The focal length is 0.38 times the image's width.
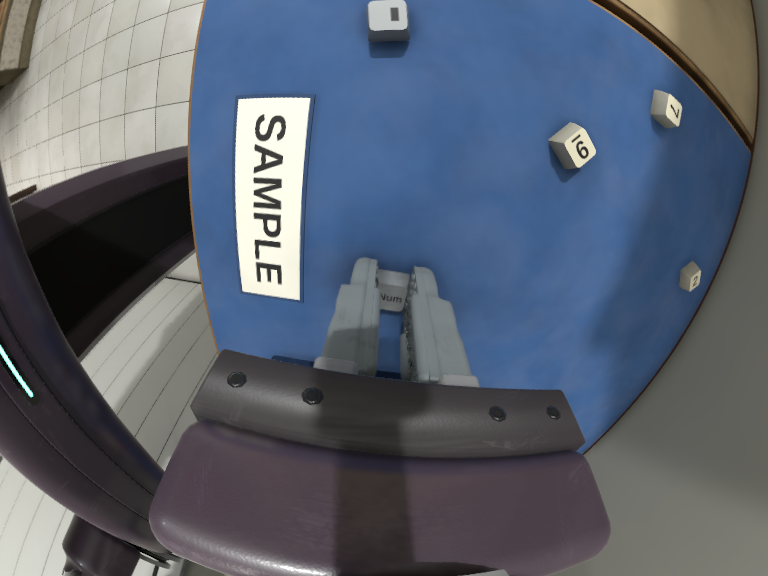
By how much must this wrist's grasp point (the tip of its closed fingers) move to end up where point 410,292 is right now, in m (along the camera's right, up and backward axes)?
(0.009, -0.003, 0.013)

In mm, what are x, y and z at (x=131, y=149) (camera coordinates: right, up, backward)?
(-1033, 567, -775)

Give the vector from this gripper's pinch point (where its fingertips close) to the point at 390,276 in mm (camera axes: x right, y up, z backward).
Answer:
(0, 5, 7)

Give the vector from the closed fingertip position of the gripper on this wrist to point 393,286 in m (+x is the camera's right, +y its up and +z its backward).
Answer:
(0.001, 0.000, 0.011)

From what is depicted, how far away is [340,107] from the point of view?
0.360ft

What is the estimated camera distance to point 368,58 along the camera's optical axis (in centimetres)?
9.8

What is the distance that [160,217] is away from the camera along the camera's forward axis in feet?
1.348

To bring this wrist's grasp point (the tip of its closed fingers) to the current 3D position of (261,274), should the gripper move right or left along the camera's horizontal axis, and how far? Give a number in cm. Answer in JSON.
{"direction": "left", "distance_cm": 7.2}

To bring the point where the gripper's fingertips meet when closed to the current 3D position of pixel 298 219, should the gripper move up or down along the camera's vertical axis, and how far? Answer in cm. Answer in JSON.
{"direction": "up", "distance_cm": 3.2}

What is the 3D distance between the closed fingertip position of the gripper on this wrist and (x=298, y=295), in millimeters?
52

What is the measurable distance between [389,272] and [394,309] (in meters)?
0.019

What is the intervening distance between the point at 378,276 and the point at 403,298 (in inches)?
0.66

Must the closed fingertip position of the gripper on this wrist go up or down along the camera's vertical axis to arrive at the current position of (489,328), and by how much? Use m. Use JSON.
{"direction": "down", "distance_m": 0.026}

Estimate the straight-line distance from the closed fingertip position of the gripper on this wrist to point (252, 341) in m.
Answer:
0.102

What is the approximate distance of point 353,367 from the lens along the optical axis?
0.079 m

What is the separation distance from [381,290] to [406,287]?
0.012m

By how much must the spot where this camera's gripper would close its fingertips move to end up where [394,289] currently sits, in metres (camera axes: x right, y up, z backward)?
(0.002, -0.002, 0.011)

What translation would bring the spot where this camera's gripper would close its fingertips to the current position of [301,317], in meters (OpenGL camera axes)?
(-0.053, -0.019, -0.014)

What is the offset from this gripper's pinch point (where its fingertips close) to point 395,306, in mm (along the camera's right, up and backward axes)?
(2, -11, 6)

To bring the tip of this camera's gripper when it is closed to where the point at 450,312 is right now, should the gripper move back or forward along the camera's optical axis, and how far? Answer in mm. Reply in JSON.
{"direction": "back", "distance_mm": 39}
